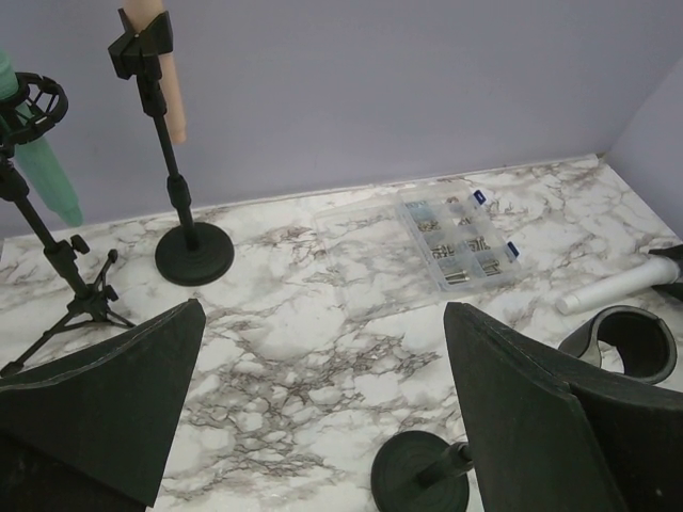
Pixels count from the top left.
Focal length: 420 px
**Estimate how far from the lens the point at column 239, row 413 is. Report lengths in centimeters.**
The point at column 239, row 413 is at a depth of 48.9 cm.

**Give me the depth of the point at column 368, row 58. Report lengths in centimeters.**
In camera coordinates, the point at column 368, row 58 has a depth of 55.8 cm.

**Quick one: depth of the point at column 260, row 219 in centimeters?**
In this image, the depth of the point at column 260, row 219 is roughly 67.1 cm.

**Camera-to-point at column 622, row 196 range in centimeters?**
The scene depth at the point at column 622, row 196 is 82.2 cm.

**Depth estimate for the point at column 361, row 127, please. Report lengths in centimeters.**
Seen from the camera, the point at column 361, row 127 lies at a depth of 65.0 cm.

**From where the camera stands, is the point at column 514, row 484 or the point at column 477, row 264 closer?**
Between the point at column 514, row 484 and the point at column 477, row 264, the one more in the foreground is the point at column 514, row 484.

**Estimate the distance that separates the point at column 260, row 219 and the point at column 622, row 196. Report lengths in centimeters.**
The vector from the point at column 260, row 219 to the point at column 622, row 196 has a length of 70.6 cm.

